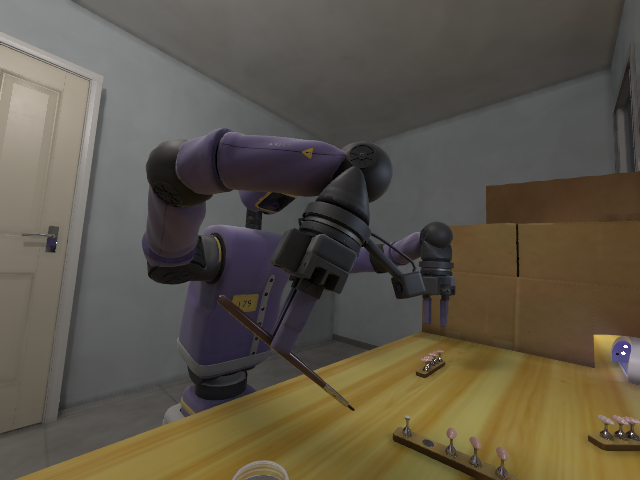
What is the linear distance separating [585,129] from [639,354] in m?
2.30

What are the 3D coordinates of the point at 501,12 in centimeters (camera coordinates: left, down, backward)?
(-108.7, -136.3, -160.4)

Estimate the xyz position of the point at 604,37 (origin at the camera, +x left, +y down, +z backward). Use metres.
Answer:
(-1.842, -1.311, -1.734)

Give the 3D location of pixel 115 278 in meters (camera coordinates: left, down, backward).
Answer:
(1.376, 0.259, -1.802)

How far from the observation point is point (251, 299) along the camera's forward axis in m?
0.59

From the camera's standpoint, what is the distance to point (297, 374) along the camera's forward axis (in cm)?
228.7

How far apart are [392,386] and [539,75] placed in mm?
2748

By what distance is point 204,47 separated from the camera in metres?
1.99

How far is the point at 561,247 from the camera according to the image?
660 millimetres

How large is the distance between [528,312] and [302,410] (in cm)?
65.5

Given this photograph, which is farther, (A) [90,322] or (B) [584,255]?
(A) [90,322]

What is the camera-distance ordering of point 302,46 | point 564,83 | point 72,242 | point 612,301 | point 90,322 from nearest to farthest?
point 612,301 → point 72,242 → point 90,322 → point 302,46 → point 564,83

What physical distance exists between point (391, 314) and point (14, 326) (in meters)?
2.85

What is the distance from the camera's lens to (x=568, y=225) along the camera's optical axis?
0.65 meters

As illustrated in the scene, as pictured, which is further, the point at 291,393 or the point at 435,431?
the point at 291,393

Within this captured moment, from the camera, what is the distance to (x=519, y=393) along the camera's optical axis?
45.5cm

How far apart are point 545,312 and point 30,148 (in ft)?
7.82

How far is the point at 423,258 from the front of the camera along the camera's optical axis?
1.885 ft

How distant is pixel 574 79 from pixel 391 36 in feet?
5.08

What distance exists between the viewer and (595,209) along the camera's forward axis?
4.358 feet

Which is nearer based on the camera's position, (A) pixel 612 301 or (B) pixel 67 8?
(A) pixel 612 301

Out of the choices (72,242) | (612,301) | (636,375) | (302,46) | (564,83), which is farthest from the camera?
(564,83)

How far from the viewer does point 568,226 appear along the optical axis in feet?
2.14
